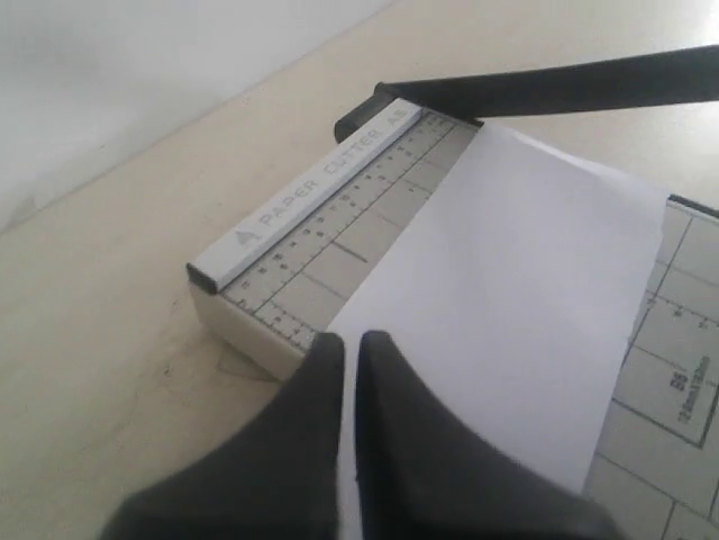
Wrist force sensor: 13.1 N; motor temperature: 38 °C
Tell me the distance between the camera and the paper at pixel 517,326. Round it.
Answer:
around 23 centimetres
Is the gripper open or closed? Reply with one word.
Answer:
Closed
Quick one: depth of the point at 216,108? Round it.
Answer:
around 41 centimetres
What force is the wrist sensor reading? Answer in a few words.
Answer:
13.1 N
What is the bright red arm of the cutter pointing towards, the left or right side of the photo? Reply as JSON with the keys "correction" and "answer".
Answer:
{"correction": "The arm is black, not bright red.", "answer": "right"}
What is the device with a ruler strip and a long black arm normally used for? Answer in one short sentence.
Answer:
It is normally used for cutting sheets of paper in a straight line.
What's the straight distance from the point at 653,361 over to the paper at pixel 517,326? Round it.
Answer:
around 5 centimetres
